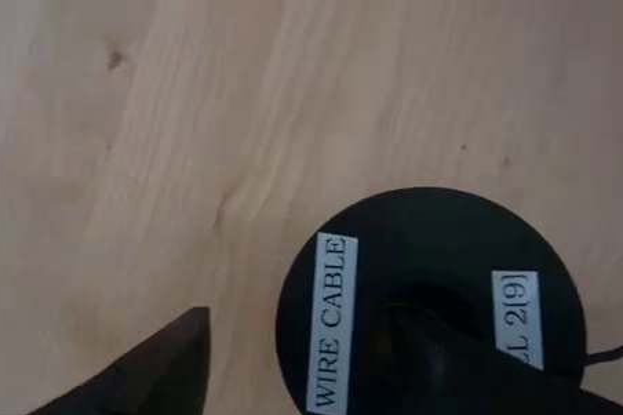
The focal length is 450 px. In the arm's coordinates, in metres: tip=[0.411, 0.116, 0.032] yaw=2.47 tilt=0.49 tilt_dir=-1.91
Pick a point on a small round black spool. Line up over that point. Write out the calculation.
Small round black spool: pixel (469, 235)
Where the gripper would land: (312, 323)
Gap right in the picture ≈ 0.046 m
Gap up in the picture ≈ 0.025 m
Picture right, in the arm's axes = (cos(yaw), sin(yaw)) = (cos(2.47), sin(2.47)) = (-0.783, 0.622)
Picture up, in the arm's axes = (-sin(yaw), cos(yaw)) = (-0.622, -0.783)
Move = gap right * picture right + gap up * picture up = 0.046 * (-0.783, 0.622) + 0.025 * (-0.622, -0.783) = (-0.052, 0.009) m
Goal = tip + move = (0.411, 0.116) + (-0.052, 0.009) = (0.359, 0.125) m
Length of the move = sqrt((-0.052)^2 + 0.009^2) = 0.053 m
Lined up before moving (within 0.02 m)? 0.053 >= 0.02, so no
